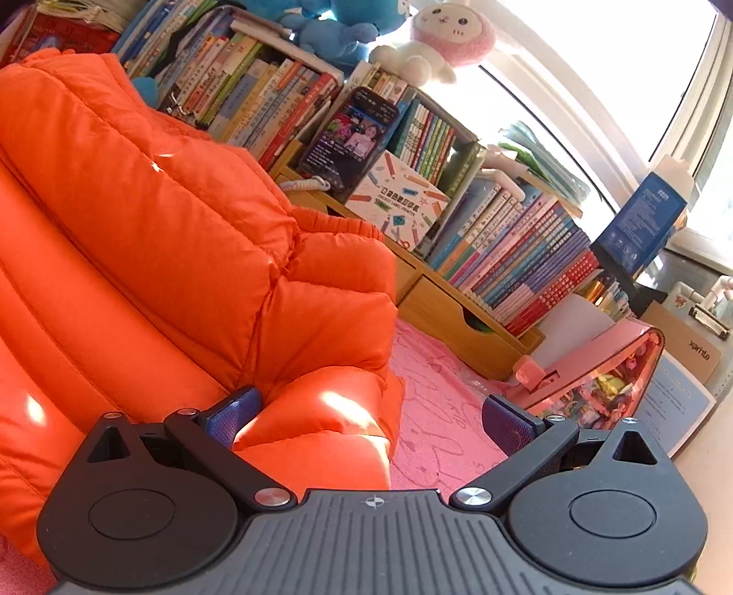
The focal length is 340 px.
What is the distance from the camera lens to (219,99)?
393 millimetres

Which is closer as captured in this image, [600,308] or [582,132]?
[600,308]

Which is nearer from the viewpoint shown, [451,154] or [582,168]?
[451,154]

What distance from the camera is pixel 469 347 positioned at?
1.706ft

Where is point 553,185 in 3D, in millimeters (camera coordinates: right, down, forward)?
(314, -227, 512)

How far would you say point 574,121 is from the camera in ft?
1.851

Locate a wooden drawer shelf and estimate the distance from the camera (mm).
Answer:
(458, 315), 500 mm

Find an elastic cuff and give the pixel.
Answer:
(339, 226)

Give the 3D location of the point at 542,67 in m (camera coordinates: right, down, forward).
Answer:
(0.344, -0.507, 0.501)

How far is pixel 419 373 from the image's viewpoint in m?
0.391

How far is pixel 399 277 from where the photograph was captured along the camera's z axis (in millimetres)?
477

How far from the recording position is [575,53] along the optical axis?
496 millimetres

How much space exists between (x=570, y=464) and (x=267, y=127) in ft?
1.671

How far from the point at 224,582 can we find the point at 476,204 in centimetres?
52.0

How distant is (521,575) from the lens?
35mm

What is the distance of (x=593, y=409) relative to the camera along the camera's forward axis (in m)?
0.378

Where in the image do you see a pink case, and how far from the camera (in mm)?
(595,361), 369 mm

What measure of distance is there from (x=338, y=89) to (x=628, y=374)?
1.839 ft

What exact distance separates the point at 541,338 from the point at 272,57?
622 millimetres

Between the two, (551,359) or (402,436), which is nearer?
(402,436)
